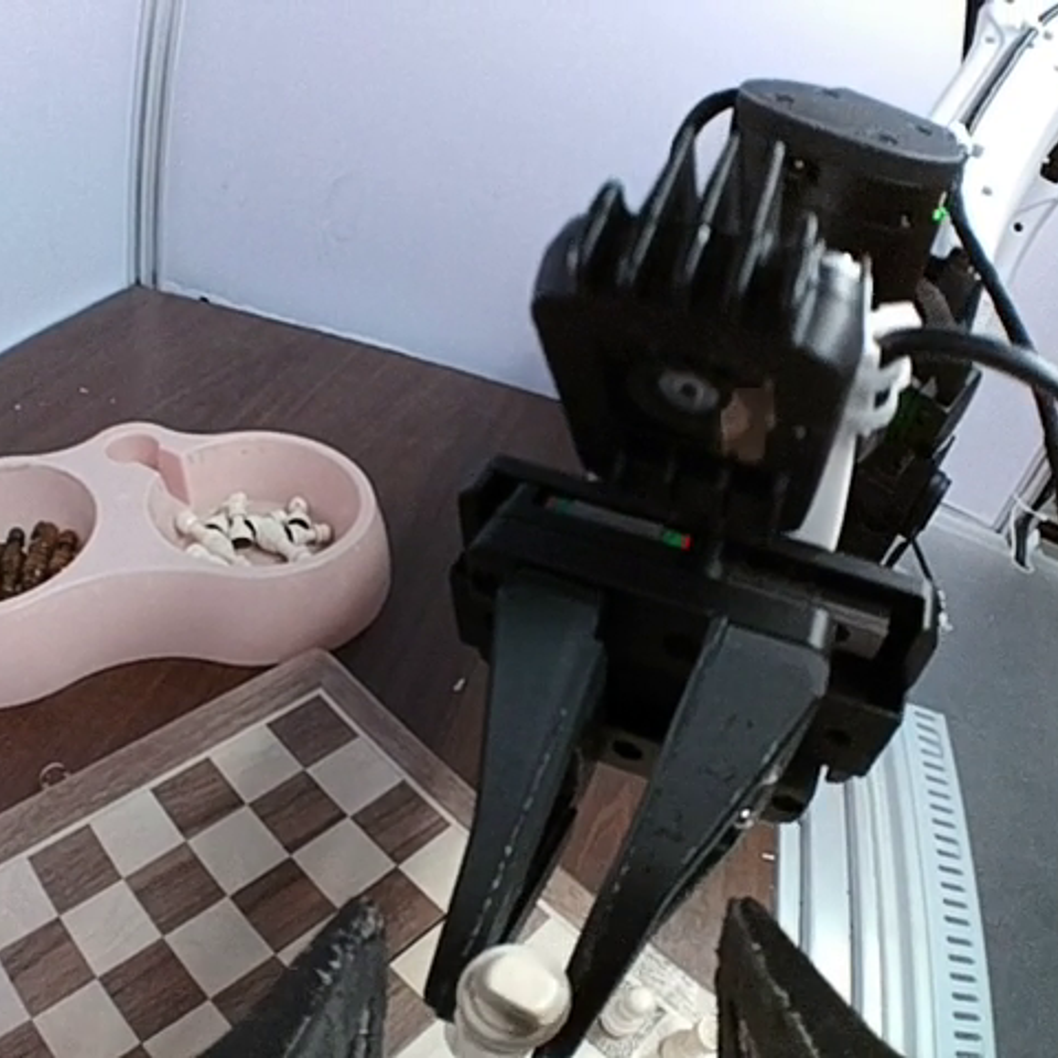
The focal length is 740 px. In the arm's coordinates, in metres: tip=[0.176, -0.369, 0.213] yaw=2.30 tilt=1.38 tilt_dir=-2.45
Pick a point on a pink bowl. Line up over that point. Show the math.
Pink bowl: pixel (137, 600)
Where the gripper would land: (549, 946)
Offset right in the picture ≈ -0.179 m
Offset up in the picture ≈ 0.207 m
Picture right, in the arm's axes = (cos(yaw), sin(yaw)) = (cos(2.30), sin(2.30)) = (-0.666, 0.746)
Picture up, in the arm's axes = (-sin(yaw), cos(yaw)) = (-0.746, -0.666)
Move = offset right × picture right + offset up × picture up = -0.179 × (-0.666, 0.746) + 0.207 × (-0.746, -0.666) = (-0.035, -0.271) m
Target = tip + move = (0.176, -0.369) + (-0.035, -0.271) = (0.141, -0.640) m
Length of the move = √((-0.035)² + (-0.271)²) = 0.273 m
Already lined up (within 0.02 m)? 0.273 ≥ 0.02, so no
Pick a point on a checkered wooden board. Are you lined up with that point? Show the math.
Checkered wooden board: pixel (137, 926)
Where the gripper would land: (549, 946)
Offset right in the picture ≈ -0.121 m
Offset up in the picture ≈ 0.053 m
Picture right, in the arm's axes = (cos(yaw), sin(yaw)) = (cos(2.30), sin(2.30)) = (-0.666, 0.746)
Picture up, in the arm's axes = (-sin(yaw), cos(yaw)) = (-0.746, -0.666)
Move = offset right × picture right + offset up × picture up = -0.121 × (-0.666, 0.746) + 0.053 × (-0.746, -0.666) = (0.041, -0.126) m
Target = tip + move = (0.176, -0.369) + (0.041, -0.126) = (0.217, -0.495) m
Length of the move = √(0.041² + (-0.126)²) = 0.133 m
Lined up (within 0.02 m)? 0.133 ≥ 0.02, so no
